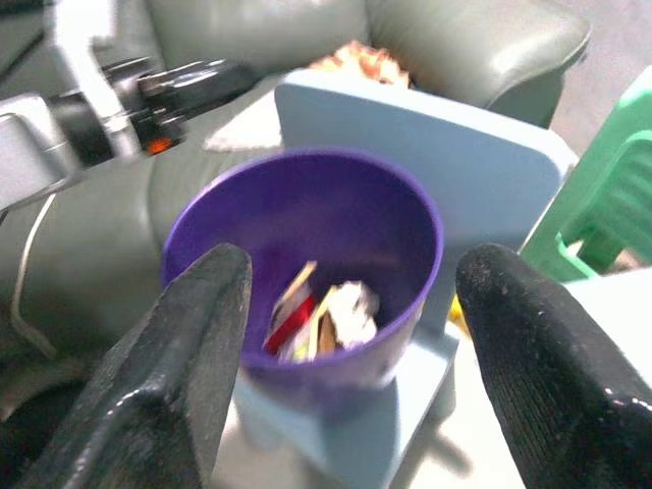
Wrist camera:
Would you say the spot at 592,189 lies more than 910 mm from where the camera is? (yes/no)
no
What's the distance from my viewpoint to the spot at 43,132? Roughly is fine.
approx. 237 mm
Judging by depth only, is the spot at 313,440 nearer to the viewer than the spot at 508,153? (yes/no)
no
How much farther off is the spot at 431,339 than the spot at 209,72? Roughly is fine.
approx. 389 mm
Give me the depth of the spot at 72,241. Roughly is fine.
approx. 707 mm
